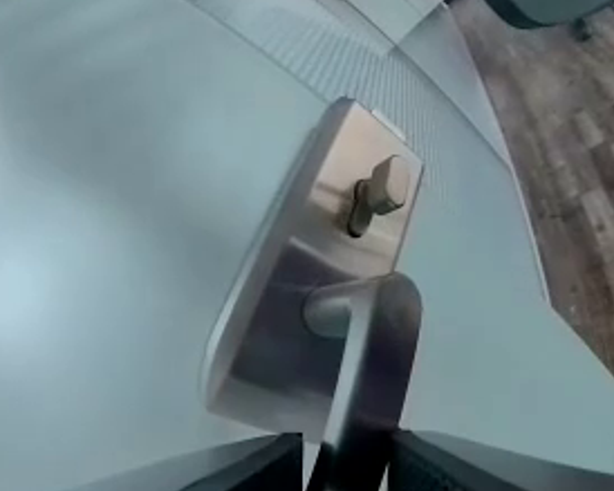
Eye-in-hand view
How far is the point at (104, 400) from me, looking through this camera? I need it in cm. Just the number. -> 25
Is the point at (565, 232) set back farther from the camera than the point at (162, 207)? Reply YES or NO. -> YES.
The point at (92, 301) — depth? I need it in cm. Just the number. -> 28
Which one's further back, the point at (106, 234) or the point at (426, 86)? -> point at (426, 86)
How far is the point at (565, 232) to the point at (106, 234)? I need it in cm. Just the number. -> 134
Work out how far the point at (106, 196) is from the camera's viewpoint. I need it in cm. Just the number. -> 32
So how far is the point at (104, 400) from the point at (162, 207)? I need it in cm. Just the number. -> 20
